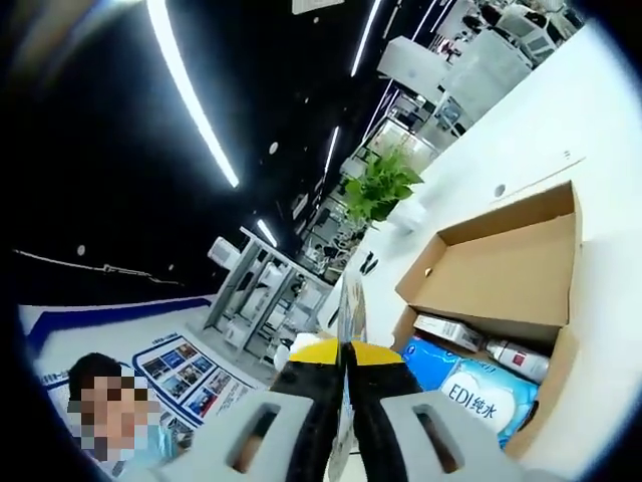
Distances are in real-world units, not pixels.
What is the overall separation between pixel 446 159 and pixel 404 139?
4.823 metres

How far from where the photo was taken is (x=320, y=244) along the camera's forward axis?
19.629ft

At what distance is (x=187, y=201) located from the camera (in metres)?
2.034

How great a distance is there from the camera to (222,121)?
1796mm

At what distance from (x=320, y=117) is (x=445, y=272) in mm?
4280

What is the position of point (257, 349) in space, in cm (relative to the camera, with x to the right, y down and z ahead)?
(-119.3, 154.6, 266.7)

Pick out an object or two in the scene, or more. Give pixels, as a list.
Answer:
- bottle [517, 359]

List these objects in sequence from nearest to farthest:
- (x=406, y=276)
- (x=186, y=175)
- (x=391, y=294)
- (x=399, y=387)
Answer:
1. (x=399, y=387)
2. (x=406, y=276)
3. (x=391, y=294)
4. (x=186, y=175)

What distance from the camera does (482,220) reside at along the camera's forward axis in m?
0.283

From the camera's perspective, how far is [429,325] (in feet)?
0.983

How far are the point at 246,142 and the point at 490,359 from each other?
121.25 inches

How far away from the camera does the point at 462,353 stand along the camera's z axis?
259 millimetres

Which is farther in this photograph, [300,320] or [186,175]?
[300,320]

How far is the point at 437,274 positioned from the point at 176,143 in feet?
7.573

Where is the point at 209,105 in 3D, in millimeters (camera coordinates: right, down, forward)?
(-1301, -1396, 1481)

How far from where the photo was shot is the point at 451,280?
0.300 m

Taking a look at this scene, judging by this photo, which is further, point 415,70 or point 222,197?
point 415,70

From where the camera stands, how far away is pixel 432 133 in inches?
171.66
